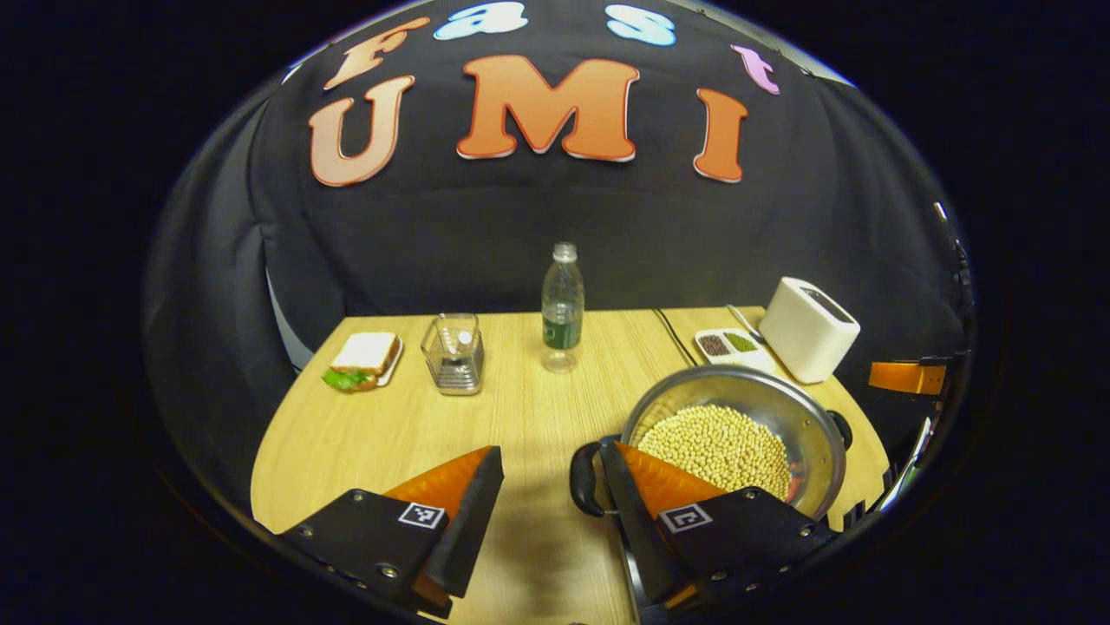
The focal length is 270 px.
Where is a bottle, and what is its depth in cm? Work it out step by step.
Position in the image: (564, 289)
Endpoints: (541, 307), (584, 307)
Size in the image = 584 - 541 = 43 px
Real size ≈ 6.2 cm
Distance from the camera = focal length × real size / size in the image = 270 × 6.2 / 43 = 38.9 cm
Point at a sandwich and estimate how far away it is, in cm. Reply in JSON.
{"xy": [368, 354], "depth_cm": 40.4}
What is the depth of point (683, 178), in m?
0.510
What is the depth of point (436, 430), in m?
0.339
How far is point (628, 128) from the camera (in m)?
0.435
